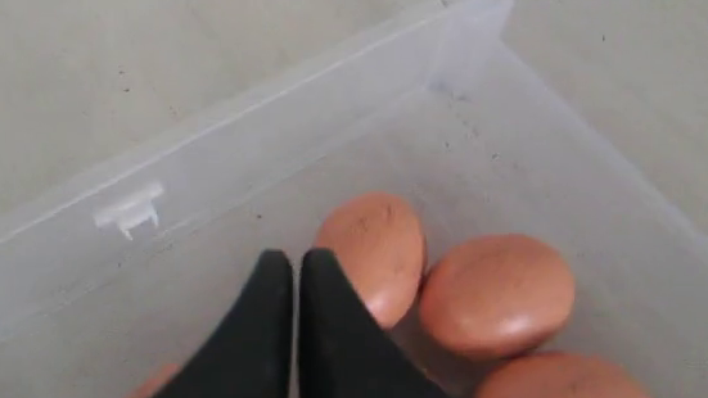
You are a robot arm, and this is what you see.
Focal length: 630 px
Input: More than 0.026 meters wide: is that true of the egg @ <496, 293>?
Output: Yep.
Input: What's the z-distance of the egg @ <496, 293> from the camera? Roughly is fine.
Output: About 23 centimeters.
